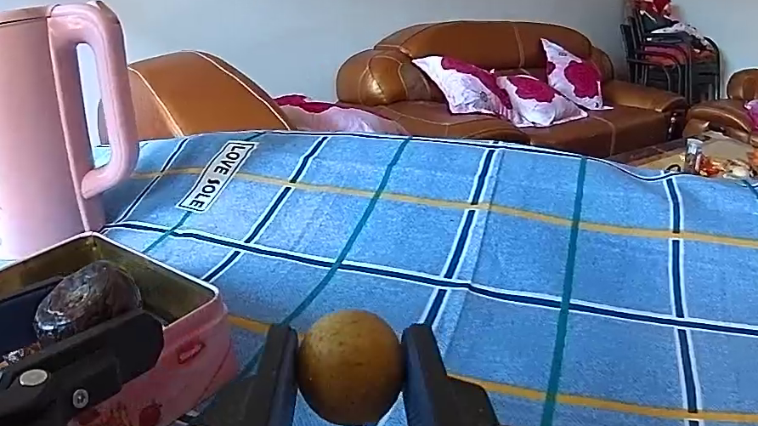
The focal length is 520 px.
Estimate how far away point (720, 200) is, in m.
0.326
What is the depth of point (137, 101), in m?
1.313
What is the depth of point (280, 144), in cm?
49.0
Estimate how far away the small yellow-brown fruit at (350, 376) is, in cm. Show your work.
Real span ≈ 2.6 cm
Edges: (350, 310), (350, 425)
Span in pixels = 425 − 310 = 115 px
Depth = focal length × real span ÷ span in pixels = 520 × 2.6 ÷ 115 = 11.8 cm
